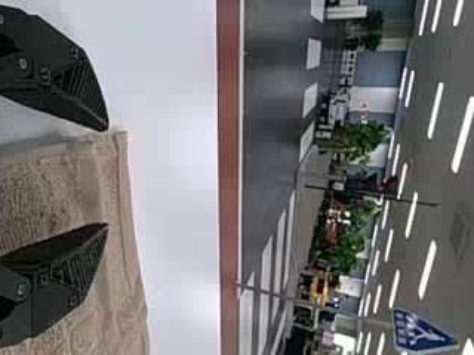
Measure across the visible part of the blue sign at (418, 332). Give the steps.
True size ≈ 41.8 cm
Edges: (394, 332), (446, 332)
Size in pixels = 446 - 394 = 52 px
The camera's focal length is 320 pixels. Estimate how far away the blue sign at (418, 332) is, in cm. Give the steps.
Depth = focal length · true size / size in pixels = 320 · 41.8 / 52 = 257.2 cm
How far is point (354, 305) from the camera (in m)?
16.273
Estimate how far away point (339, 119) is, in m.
8.841
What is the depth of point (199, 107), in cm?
35.7
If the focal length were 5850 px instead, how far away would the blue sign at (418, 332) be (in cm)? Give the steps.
Depth = focal length · true size / size in pixels = 5850 · 41.8 / 52 = 4702.5 cm
